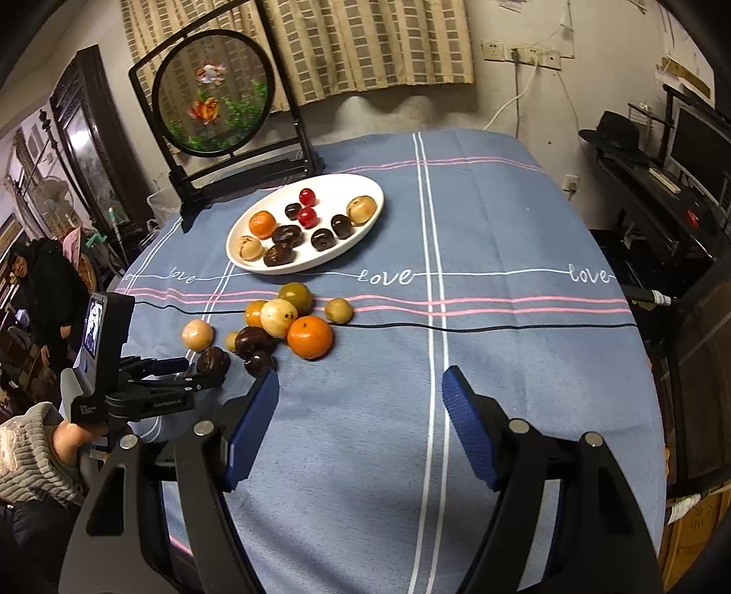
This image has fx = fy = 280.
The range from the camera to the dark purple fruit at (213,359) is 26.9 cm.
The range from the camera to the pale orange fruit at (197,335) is 30.7 cm.
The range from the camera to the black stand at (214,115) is 43.8 cm.
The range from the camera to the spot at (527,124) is 85.7 cm.
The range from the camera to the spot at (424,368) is 24.0 cm.
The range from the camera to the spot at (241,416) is 7.9 cm.
